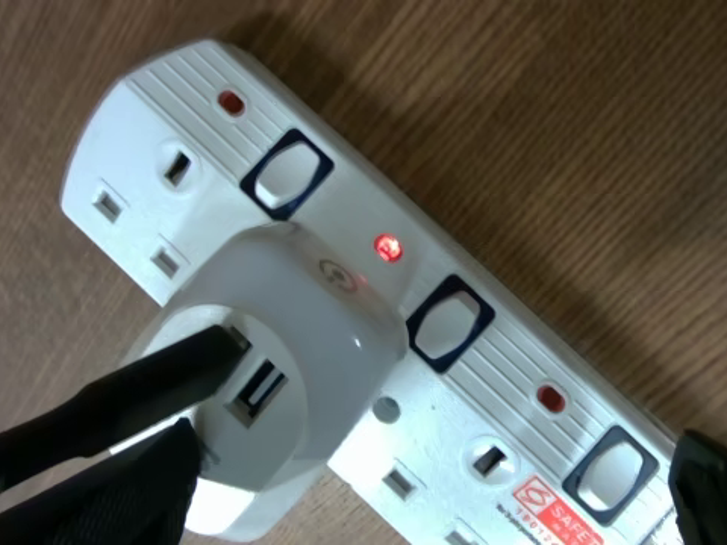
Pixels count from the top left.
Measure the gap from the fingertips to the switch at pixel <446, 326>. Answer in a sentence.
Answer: From the fingertips, the distance to the switch at pixel <446, 326> comes to 33 millimetres.
